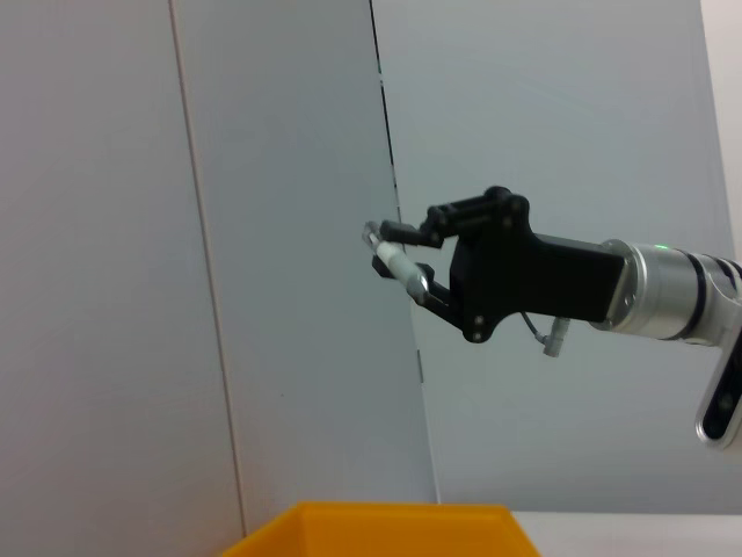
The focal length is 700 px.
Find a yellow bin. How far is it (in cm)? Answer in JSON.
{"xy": [315, 528], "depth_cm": 59.7}
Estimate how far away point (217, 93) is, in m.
0.609
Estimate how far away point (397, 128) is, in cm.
92.2
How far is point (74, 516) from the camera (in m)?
0.433
